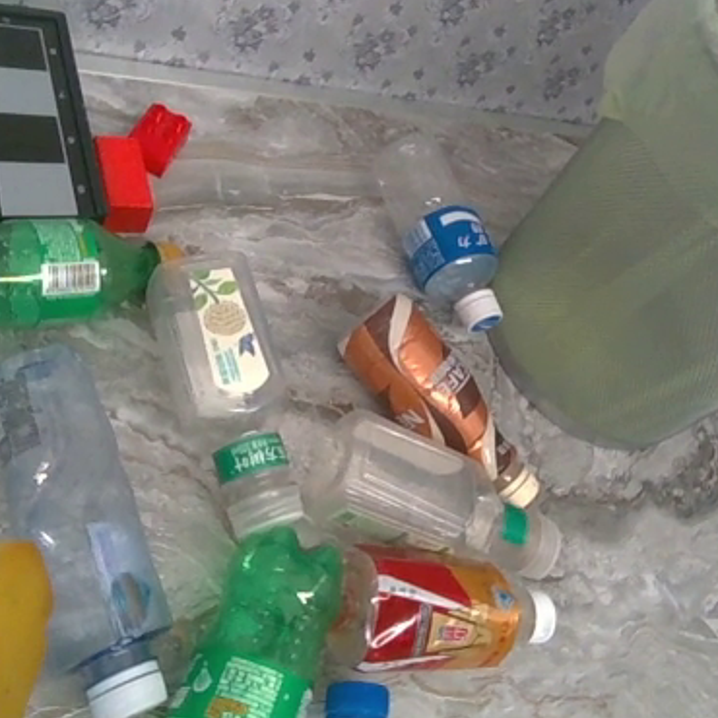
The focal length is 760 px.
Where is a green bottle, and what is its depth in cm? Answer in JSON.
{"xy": [10, 274], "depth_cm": 39.7}
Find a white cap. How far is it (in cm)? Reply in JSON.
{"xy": [130, 691], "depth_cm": 33.1}
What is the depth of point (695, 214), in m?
0.442
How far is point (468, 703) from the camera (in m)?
0.439
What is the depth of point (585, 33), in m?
0.770
